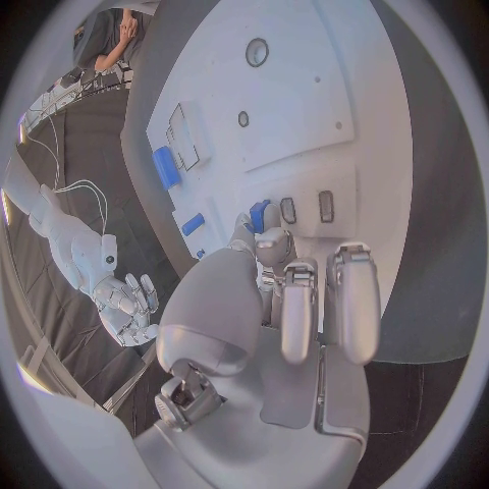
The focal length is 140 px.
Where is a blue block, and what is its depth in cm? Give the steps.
Pixel: (167, 170)
Opposite edges: (159, 149), (173, 185)
Span in pixels = sqrt((173 - 159)^2 + (185 - 149)^2) = 39 px
Real span: about 5.8 cm
Distance = focal length * real span / span in pixels = 140 * 5.8 / 39 = 20.8 cm
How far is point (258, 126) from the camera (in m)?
0.10
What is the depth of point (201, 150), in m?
0.15
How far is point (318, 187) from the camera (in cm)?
10.2
